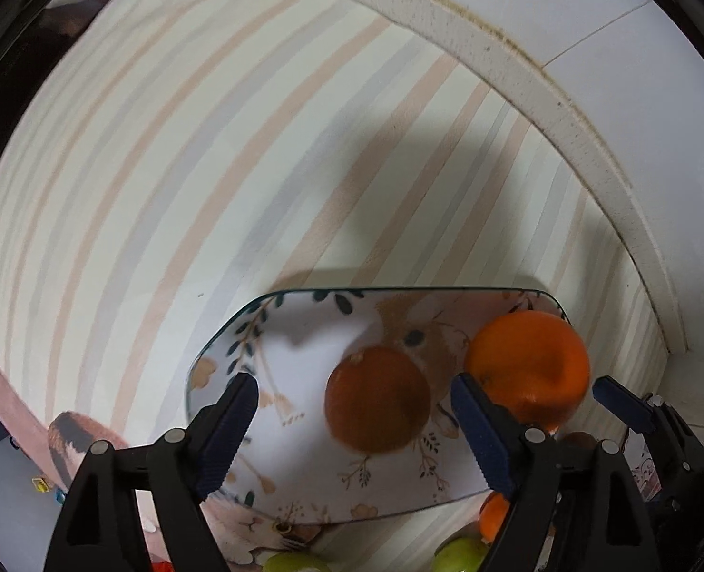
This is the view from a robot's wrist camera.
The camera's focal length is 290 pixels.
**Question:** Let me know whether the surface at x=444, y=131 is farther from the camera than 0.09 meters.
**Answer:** yes

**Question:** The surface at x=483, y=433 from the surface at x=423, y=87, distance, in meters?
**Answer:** About 0.217 meters, straight-line.

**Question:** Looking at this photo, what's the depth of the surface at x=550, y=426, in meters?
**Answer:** It's about 0.112 meters away.

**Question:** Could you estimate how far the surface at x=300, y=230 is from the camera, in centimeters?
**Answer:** 16.6 centimeters from the camera.

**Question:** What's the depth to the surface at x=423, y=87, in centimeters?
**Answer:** Close to 17.5 centimeters.

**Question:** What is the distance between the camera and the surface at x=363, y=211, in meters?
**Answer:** The camera is 0.172 meters from the surface at x=363, y=211.

